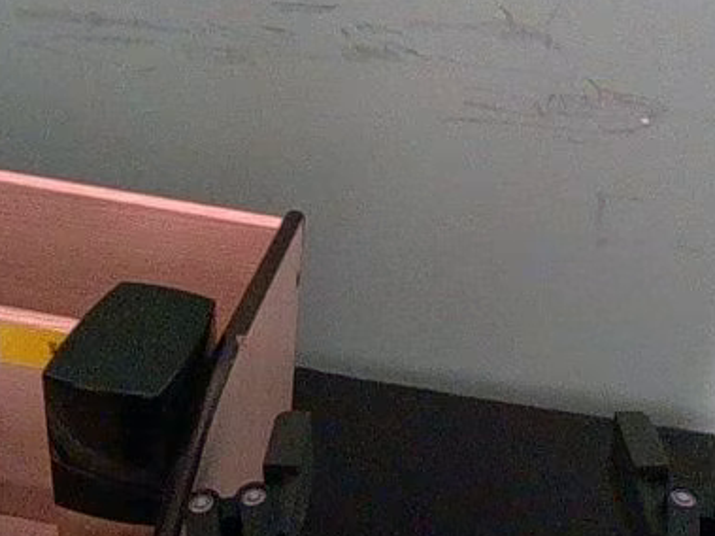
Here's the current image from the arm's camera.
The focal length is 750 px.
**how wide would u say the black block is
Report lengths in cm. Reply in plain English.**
The breadth of the black block is about 3cm.

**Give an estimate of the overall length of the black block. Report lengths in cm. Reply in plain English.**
The longest side of the black block is approximately 5cm.

